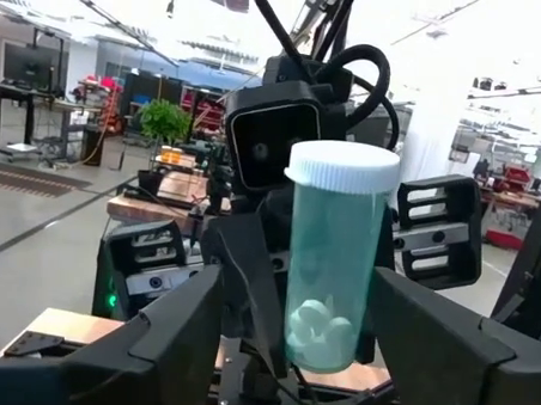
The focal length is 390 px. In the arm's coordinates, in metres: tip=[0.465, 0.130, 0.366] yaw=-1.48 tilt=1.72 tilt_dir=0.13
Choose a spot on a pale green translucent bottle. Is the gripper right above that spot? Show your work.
Pale green translucent bottle: pixel (341, 172)
Going straight down, the gripper lands at: (304, 285)
Error right in the image: about 0.003 m
Error up in the image: about -0.004 m
Image right, in the arm's axes = (cos(yaw), sin(yaw)) = (cos(-1.48), sin(-1.48)) = (0.091, -0.996)
Image up, in the arm's axes = (-sin(yaw), cos(yaw)) = (0.996, 0.091)
Move = error right * image right + error up * image up = 0.003 * (0.091, -0.996) + (-0.004) * (0.996, 0.091) = (-0.004, -0.003) m
New position = tip + move = (0.465, 0.130) + (-0.004, -0.003) = (0.461, 0.127) m
Distance to move = sqrt((-0.004)^2 + (-0.003)^2) = 0.005 m
Lined up (within 0.02 m)? 0.005 < 0.02, so yes
